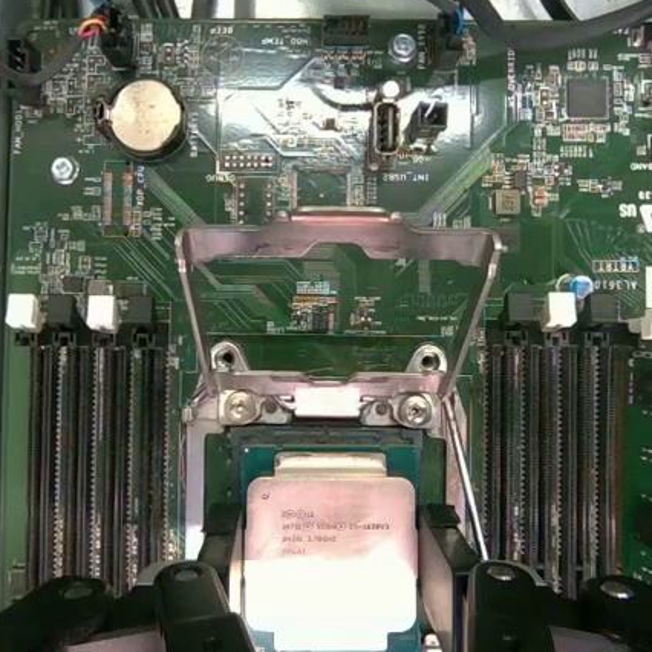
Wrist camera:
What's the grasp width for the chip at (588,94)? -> 0.5 inches
